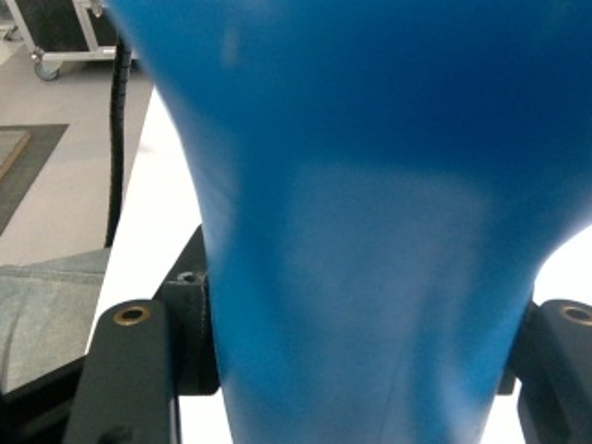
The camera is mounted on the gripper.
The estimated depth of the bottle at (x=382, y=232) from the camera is 0.051 m.
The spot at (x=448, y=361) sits 0.067 m from the camera.
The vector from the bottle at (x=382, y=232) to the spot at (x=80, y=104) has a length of 1.971 m.
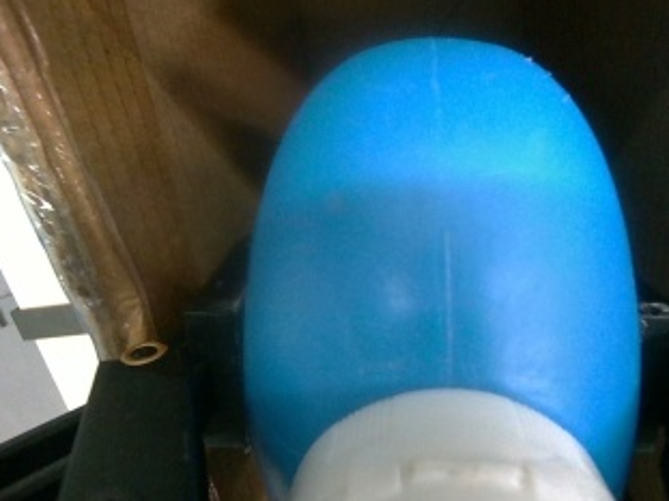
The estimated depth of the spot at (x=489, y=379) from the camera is 0.058 m.
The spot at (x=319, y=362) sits 0.064 m from the camera.
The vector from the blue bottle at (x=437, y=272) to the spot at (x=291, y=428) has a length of 0.031 m.
